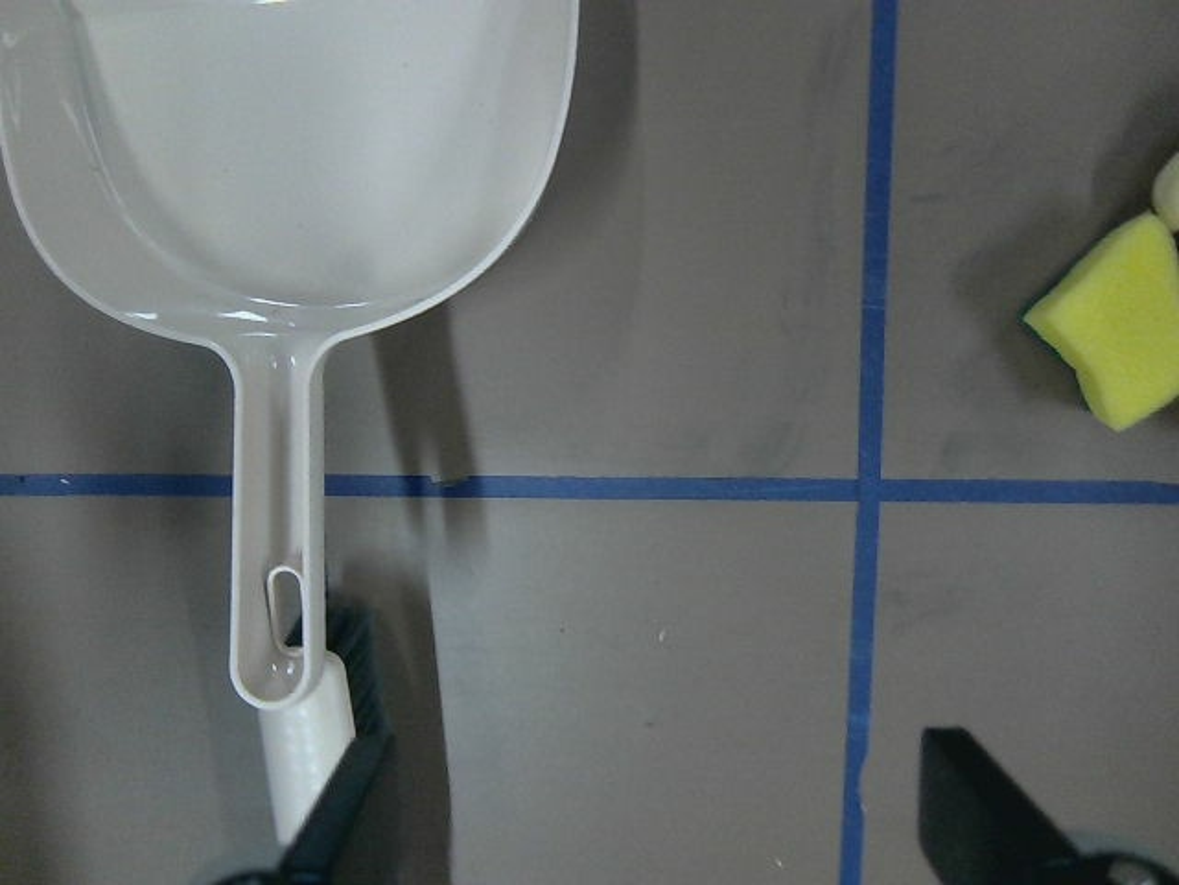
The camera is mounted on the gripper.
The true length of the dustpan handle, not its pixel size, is 12.8 cm.
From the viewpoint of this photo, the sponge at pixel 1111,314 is 31.7 cm away.
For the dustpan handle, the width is 3.0 cm.
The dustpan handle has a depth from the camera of 31.1 cm.
